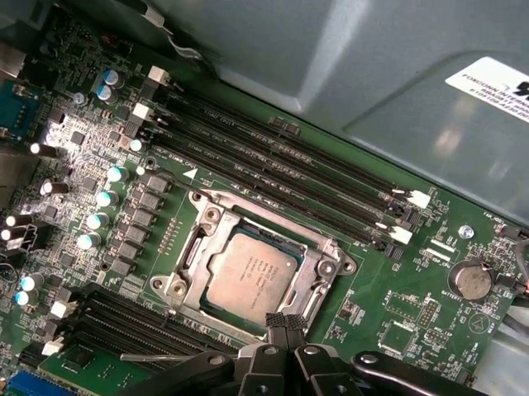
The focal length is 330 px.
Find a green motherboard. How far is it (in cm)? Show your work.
Pixel: (416, 294)
Edge pixels: (19, 189), (475, 368)
Span in pixels = √((475 − 19)² + (368 − 189)²) = 490 px
Actual span ≈ 28.4 cm
Depth = focal length × actual span ÷ span in pixels = 330 × 28.4 ÷ 490 = 19.1 cm
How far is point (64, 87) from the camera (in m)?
0.18
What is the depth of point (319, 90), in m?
0.13
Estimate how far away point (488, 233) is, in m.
0.18
